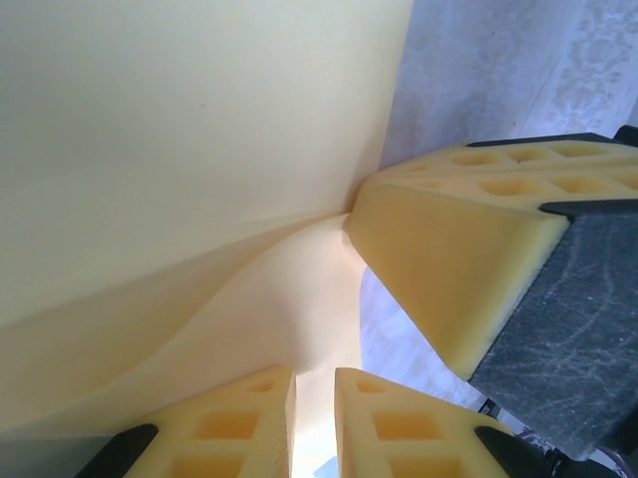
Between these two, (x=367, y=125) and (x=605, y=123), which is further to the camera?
(x=605, y=123)

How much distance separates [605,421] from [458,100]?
8.6 centimetres

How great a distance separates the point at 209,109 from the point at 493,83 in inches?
4.27

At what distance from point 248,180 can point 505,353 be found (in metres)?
0.049

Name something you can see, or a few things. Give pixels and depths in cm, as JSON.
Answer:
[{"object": "paper", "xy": [179, 149], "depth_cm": 5.5}]

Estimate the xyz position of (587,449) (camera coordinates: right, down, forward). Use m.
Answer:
(0.050, 0.037, 0.070)

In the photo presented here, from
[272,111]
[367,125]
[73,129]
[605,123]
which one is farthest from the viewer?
[605,123]

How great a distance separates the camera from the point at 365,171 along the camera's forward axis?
0.298 feet

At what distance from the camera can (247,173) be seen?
0.214ft

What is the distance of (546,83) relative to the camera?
17.0cm

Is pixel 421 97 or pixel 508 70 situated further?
pixel 508 70

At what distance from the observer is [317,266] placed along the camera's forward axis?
91 mm

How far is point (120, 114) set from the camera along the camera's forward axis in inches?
1.85

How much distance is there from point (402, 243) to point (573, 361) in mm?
34

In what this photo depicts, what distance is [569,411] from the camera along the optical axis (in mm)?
66

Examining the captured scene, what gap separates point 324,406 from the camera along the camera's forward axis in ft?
0.397

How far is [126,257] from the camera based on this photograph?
55mm

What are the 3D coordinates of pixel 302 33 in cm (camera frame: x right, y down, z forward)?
(-0.2, -3.4, 6.3)
